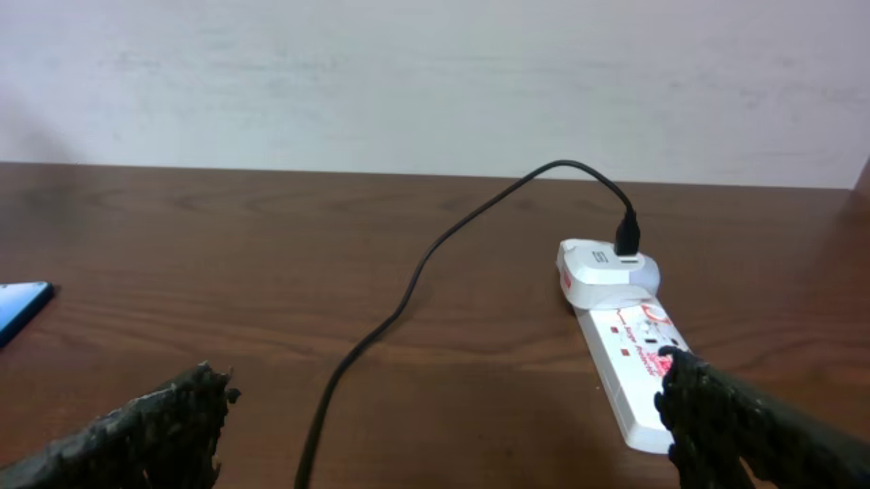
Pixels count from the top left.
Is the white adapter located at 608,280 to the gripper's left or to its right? Should be right.
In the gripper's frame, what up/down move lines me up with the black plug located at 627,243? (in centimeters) Shift 7.1 cm down.
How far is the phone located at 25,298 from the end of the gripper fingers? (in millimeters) Looks like 432 mm.
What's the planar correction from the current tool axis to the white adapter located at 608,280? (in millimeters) Go 132 mm right and 93 mm down.
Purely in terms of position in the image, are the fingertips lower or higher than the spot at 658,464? The fingertips are higher in the image.
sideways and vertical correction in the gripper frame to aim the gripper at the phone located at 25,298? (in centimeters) Move the gripper 34.0 cm left and 12.2 cm down.
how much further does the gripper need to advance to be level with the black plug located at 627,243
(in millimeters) That'd be 238 mm.
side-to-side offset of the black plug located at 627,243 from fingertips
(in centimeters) About 15.0 cm right, I think.
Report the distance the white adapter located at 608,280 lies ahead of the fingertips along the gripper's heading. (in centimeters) 21.9 cm along the approach axis.
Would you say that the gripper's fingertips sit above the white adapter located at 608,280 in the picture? No.
